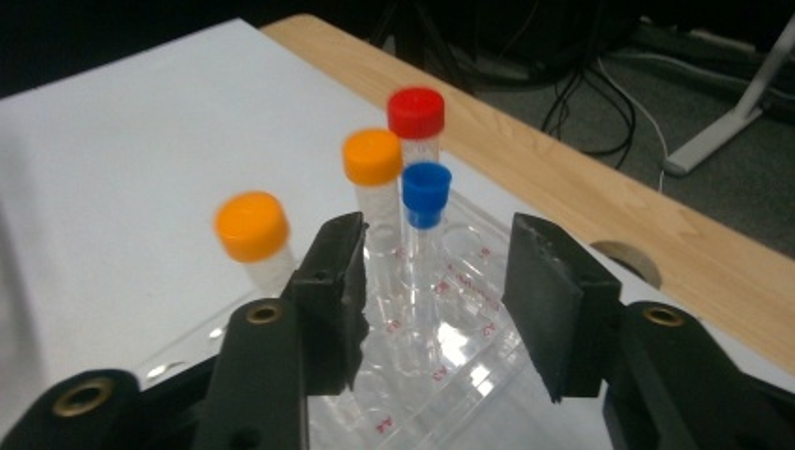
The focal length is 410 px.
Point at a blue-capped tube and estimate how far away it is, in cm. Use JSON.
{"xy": [428, 194], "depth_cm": 13.0}
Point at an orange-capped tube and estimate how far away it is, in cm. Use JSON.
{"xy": [374, 158], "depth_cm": 13.6}
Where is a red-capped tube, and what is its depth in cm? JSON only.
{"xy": [417, 113], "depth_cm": 14.1}
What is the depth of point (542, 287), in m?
0.09
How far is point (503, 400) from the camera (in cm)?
19.6
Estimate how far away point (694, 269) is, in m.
0.26
